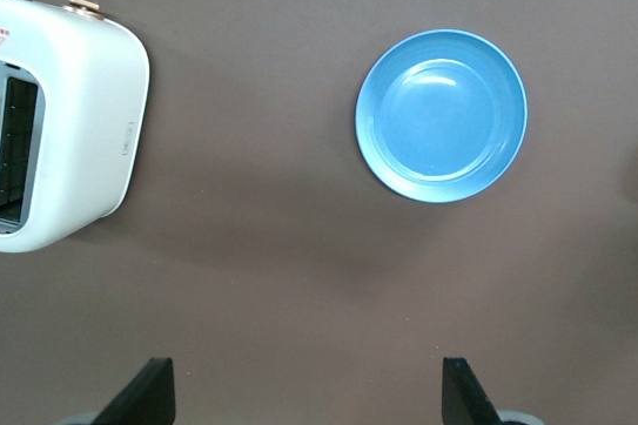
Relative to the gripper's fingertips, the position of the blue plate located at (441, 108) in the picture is higher.
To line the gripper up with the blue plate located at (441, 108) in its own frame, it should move 13.1 cm right and 13.2 cm up.
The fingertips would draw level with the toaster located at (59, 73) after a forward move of 22.2 cm.
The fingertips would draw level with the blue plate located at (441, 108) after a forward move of 39.1 cm.
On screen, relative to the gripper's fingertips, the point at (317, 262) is higher.
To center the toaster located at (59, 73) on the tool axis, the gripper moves 22.2 cm left and 14.4 cm up.
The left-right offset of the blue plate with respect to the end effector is 13.1 cm right.
